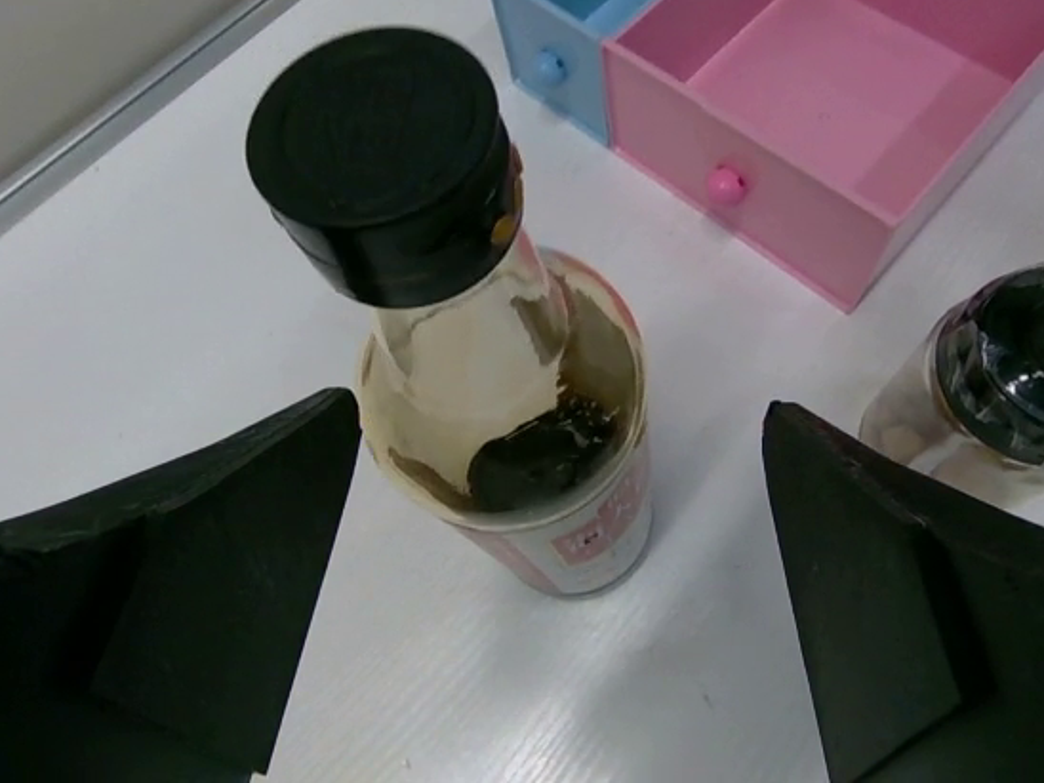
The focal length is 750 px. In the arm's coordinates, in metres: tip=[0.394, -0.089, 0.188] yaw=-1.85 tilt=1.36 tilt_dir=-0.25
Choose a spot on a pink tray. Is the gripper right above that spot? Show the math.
Pink tray: at (812, 86)
Going straight down, the gripper lands at: (556, 416)
Gap right in the picture ≈ 0.107 m
Gap up in the picture ≈ 0.245 m
Picture right, in the arm's axes = (cos(yaw), sin(yaw)) = (cos(-1.85), sin(-1.85)) = (-0.276, -0.961)
Picture up, in the arm's axes = (-sin(yaw), cos(yaw)) = (0.961, -0.276)
Move = gap right · picture right + gap up · picture up = 0.107 · (-0.276, -0.961) + 0.245 · (0.961, -0.276) = (0.206, -0.170) m
Goal = tip + move = (0.394, -0.089) + (0.206, -0.170) = (0.600, -0.259) m
Distance to move = √(0.206² + (-0.170)²) = 0.267 m
Lined up (within 0.02 m)? 0.267 ≥ 0.02, so no
